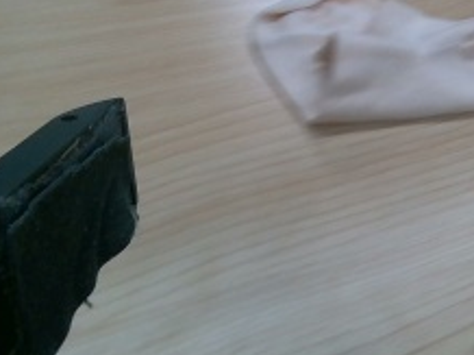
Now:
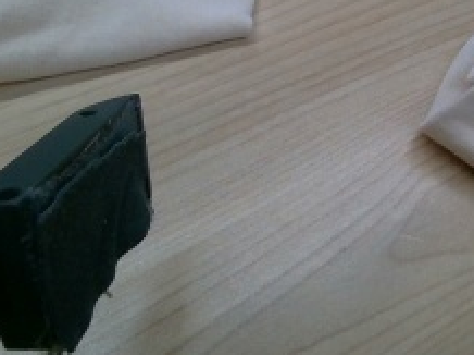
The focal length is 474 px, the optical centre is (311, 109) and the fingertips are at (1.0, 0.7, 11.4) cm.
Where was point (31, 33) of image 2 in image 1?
[358, 92]
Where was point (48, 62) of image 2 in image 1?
[366, 113]
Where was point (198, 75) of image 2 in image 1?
[459, 135]
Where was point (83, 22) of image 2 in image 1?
[388, 88]
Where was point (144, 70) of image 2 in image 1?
[422, 126]
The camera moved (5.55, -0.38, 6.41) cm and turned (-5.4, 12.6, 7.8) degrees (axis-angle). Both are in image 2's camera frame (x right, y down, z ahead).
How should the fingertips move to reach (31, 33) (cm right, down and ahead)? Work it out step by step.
Same point in image 1: (358, 92)
Lens distortion: small
With the camera's turn undone = (358, 92) rotated by (5.4, -12.6, -7.8) degrees = (248, 48)
Parallax in x = 248 − 31 = 217 px
Pixels from centre = 248 − 311 = -63 px
Depth = (focal length × move right − pixels from centre × move ahead) ÷ parallax = (474 × 5.55 − (-63) × 6.41) ÷ 217 = (2630.7 − (-403.83)) ÷ 217 = 3034.53 ÷ 217 = 14.0 cm
Right of the camera = (x − centre x) × depth ÷ focal length = (31 − 311) × 14.0 ÷ 474 = -8.3 cm
Down from the camera = (y − centre y) × depth ÷ focal length = (33 − 109) × 14.0 ÷ 474 = -2.2 cm
Offset = (right, down, depth) − fingertips = (-8.3, -2.2, 14.0) − (1.0, 0.7, 11.4) = (-9.3, -2.9, 2.6) cm
Is that point where the fingertips would close? no
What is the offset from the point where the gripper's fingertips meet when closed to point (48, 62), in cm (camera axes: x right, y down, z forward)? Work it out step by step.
Same point in image 1: (366, 113)
Lens distortion: small
With the camera's turn undone = (366, 113) rotated by (5.4, -12.6, -7.8) degrees = (259, 68)
Parallax in x = 259 − 48 = 211 px
Pixels from centre = 259 − 311 = -52 px
Depth = (focal length × move right − pixels from centre × move ahead) ÷ parallax = (474 × 5.55 − (-52) × 6.41) ÷ 211 = (2630.7 − (-333.32)) ÷ 211 = 2964.02 ÷ 211 = 14.0 cm
Right of the camera = (x − centre x) × depth ÷ focal length = (48 − 311) × 14.0 ÷ 474 = -7.8 cm
Down from the camera = (y − centre y) × depth ÷ focal length = (62 − 109) × 14.0 ÷ 474 = -1.4 cm
Offset = (right, down, depth) − fingertips = (-7.8, -1.4, 14.0) − (1.0, 0.7, 11.4) = (-8.8, -2.1, 2.6) cm
Is that point where the fingertips would close? no
